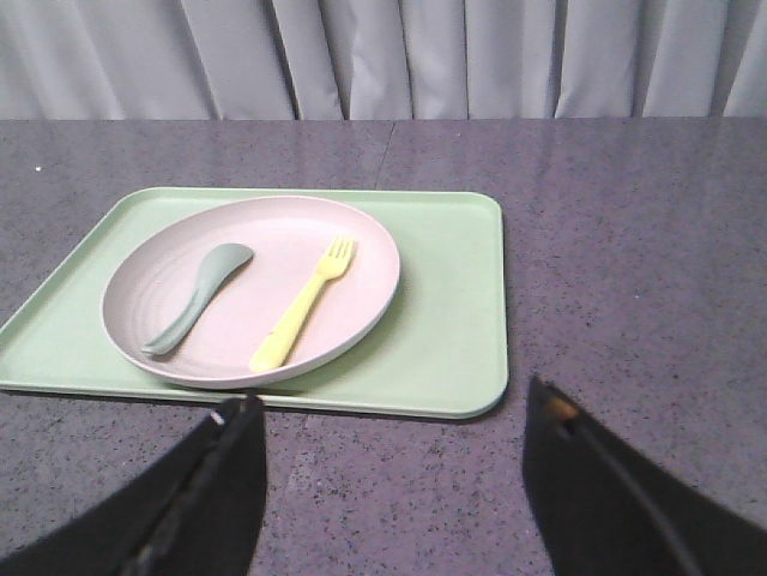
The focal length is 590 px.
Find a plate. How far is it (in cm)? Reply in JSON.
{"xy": [289, 231], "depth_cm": 53.0}
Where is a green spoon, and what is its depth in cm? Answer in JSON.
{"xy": [224, 258], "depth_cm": 48.8}
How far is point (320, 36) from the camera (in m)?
0.71
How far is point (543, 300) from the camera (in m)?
0.45
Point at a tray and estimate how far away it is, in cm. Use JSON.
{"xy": [429, 360], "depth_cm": 40.5}
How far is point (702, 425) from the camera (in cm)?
35.5
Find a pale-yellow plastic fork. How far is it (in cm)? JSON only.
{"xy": [331, 267], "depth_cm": 48.8}
